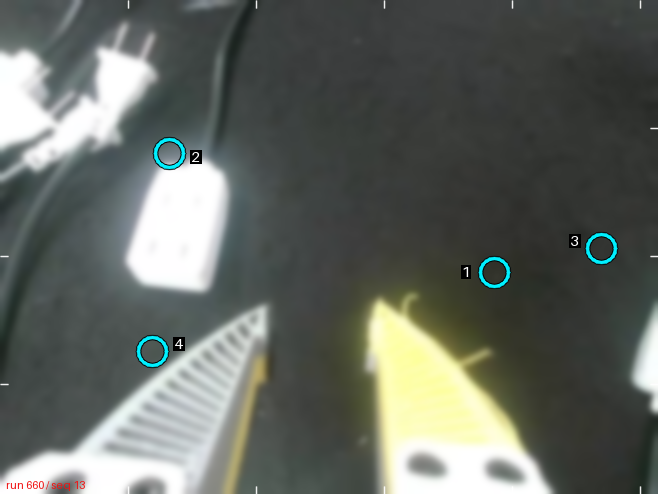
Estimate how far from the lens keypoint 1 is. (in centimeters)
20

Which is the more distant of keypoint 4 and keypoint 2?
keypoint 2

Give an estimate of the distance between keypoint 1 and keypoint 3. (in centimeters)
5

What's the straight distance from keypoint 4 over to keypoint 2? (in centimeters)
9

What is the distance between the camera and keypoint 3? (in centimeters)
20

